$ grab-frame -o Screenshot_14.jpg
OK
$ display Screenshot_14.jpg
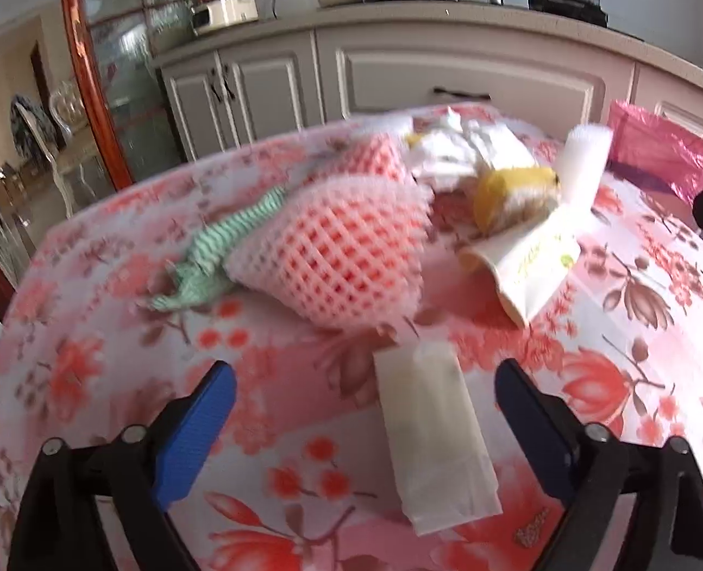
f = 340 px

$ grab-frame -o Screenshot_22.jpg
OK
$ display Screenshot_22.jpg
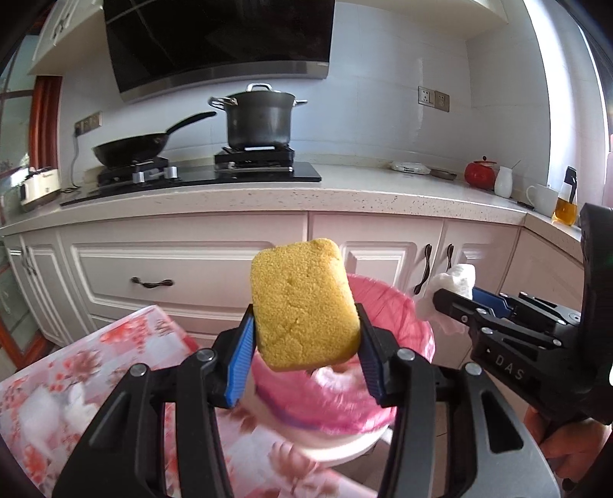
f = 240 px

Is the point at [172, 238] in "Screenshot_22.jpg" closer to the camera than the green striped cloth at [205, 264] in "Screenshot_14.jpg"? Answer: Nope.
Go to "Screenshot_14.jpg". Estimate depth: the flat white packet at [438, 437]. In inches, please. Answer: 5.0
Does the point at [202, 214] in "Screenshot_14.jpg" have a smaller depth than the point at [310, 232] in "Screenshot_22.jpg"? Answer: Yep.
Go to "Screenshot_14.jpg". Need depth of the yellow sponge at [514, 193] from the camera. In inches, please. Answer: 7.9
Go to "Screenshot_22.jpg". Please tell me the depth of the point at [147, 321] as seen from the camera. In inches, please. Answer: 13.5
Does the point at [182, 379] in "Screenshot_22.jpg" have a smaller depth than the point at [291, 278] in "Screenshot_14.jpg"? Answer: Yep.
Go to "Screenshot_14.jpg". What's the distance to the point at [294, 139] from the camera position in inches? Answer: 17.2
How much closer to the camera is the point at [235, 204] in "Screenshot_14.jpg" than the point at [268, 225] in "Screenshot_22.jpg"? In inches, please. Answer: 4.0
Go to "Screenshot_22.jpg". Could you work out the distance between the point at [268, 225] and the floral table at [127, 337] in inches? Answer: 13.0
